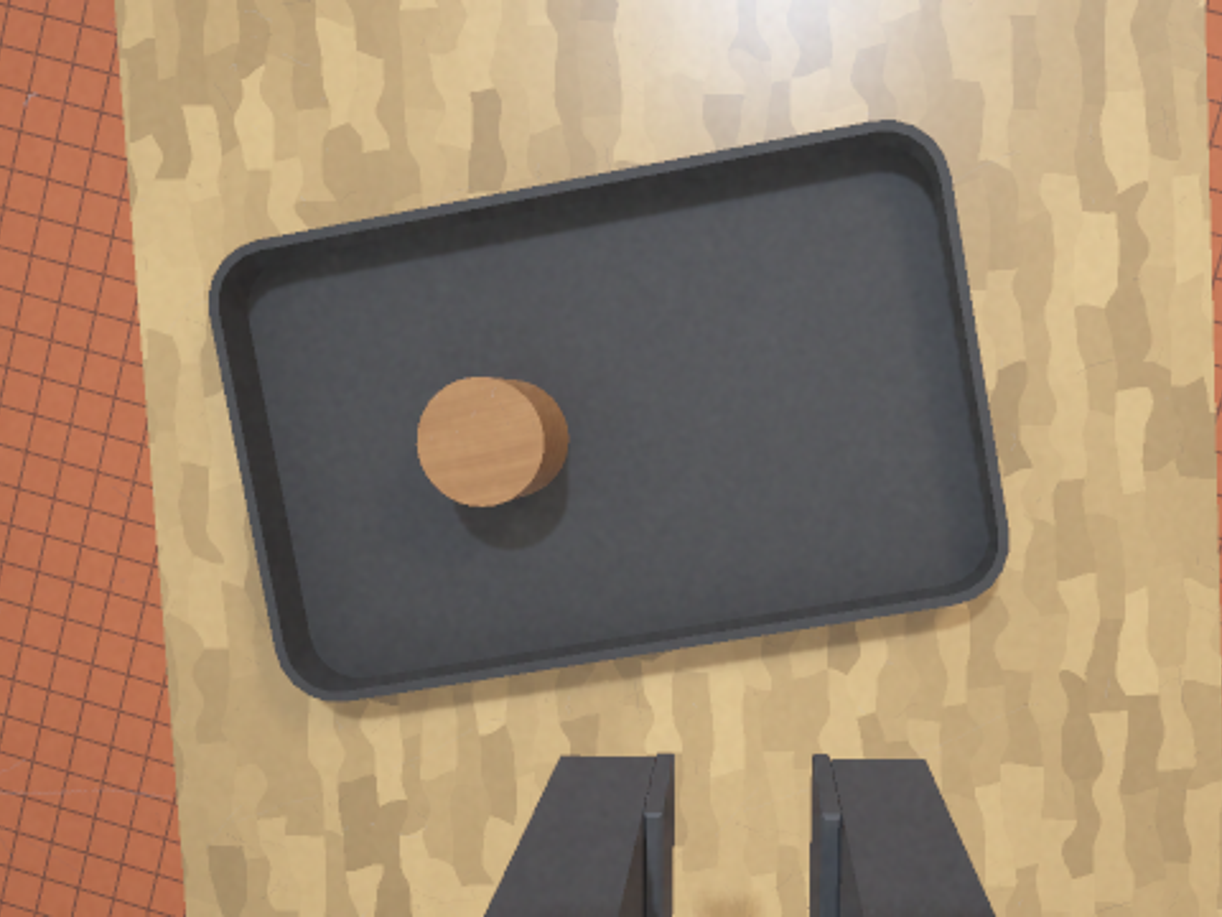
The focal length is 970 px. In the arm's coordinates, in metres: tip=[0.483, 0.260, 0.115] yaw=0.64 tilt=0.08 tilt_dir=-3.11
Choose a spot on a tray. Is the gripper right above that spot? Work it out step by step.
Tray: at (681, 383)
Spot straight below the gripper: (775, 624)
Error right in the picture: about -0.028 m
Error up in the picture: about 0.065 m
Picture right, in the arm's axes = (cos(yaw), sin(yaw)) = (cos(0.64), sin(0.64)) = (0.802, 0.597)
Picture up, in the arm's axes = (-sin(yaw), cos(yaw)) = (-0.597, 0.802)
Move = error right * picture right + error up * picture up = -0.028 * (0.802, 0.597) + 0.065 * (-0.597, 0.802) = (-0.061, 0.035) m
New position = tip + move = (0.483, 0.260) + (-0.061, 0.035) = (0.422, 0.295) m
Distance to move = sqrt((-0.061)^2 + 0.035^2) = 0.070 m
Lined up (within 0.02 m)? 0.070 >= 0.02, so no
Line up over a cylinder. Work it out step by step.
Cylinder: at (492, 439)
Spot straight below the gripper: (775, 624)
Error right in the picture: about -0.074 m
Error up in the picture: about 0.049 m
Picture right, in the arm's axes = (cos(yaw), sin(yaw)) = (cos(0.64), sin(0.64)) = (0.802, 0.597)
Picture up, in the arm's axes = (-sin(yaw), cos(yaw)) = (-0.597, 0.802)
Move = error right * picture right + error up * picture up = -0.074 * (0.802, 0.597) + 0.049 * (-0.597, 0.802) = (-0.089, -0.005) m
New position = tip + move = (0.483, 0.260) + (-0.089, -0.005) = (0.394, 0.255) m
Distance to move = sqrt((-0.089)^2 + (-0.005)^2) = 0.089 m
Lined up to begin with (within 0.02 m)? 0.089 >= 0.02, so no
